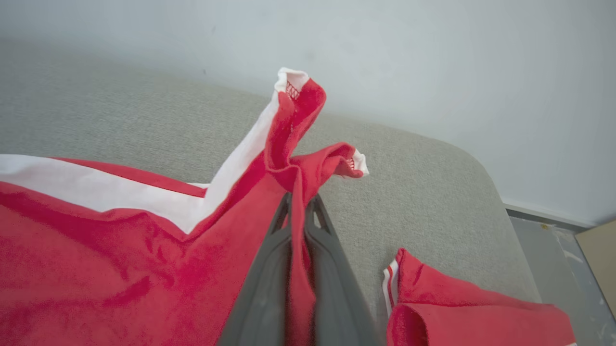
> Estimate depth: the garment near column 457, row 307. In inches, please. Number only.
7.5
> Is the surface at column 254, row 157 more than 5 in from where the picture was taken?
yes
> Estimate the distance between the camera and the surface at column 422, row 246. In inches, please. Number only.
9.7
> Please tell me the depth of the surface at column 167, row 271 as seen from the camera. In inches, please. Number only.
6.7
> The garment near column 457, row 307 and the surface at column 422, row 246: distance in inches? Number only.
2.7
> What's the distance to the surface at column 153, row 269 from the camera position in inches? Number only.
6.7
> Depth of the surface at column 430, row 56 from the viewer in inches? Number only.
16.1
